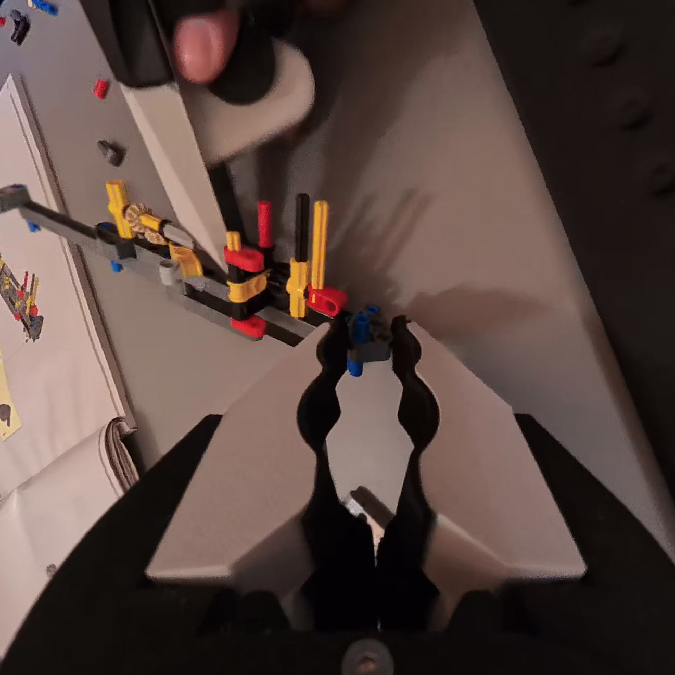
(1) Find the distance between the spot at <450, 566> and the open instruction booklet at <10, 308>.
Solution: Around 14.4 in, point to point.
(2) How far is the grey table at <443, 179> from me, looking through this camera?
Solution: The camera is 6.6 in from the grey table at <443, 179>.
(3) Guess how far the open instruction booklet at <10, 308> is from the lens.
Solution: The open instruction booklet at <10, 308> sits about 12.9 in away.
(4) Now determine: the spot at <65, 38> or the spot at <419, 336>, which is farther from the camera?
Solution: The spot at <65, 38> sits farther back.
